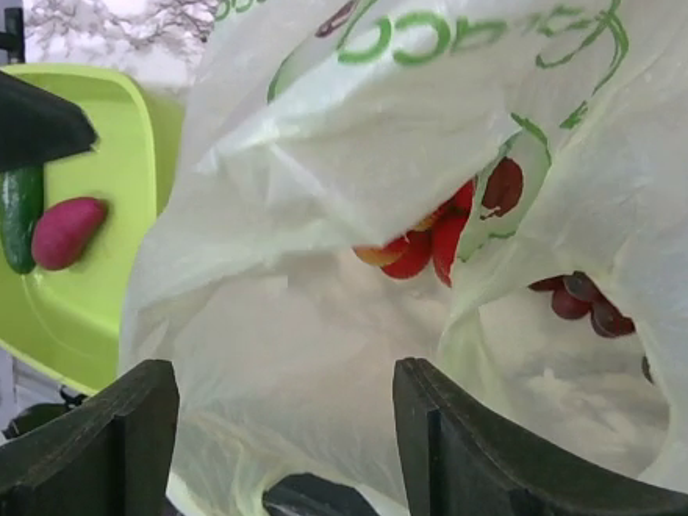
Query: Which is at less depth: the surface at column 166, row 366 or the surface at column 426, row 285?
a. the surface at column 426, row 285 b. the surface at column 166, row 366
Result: b
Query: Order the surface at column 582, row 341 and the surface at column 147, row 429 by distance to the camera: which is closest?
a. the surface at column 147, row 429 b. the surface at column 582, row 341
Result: a
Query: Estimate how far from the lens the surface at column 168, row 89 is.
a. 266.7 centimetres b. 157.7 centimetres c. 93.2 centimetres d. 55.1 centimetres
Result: d
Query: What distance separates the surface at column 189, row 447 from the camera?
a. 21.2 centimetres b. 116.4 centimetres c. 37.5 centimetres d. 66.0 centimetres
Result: a
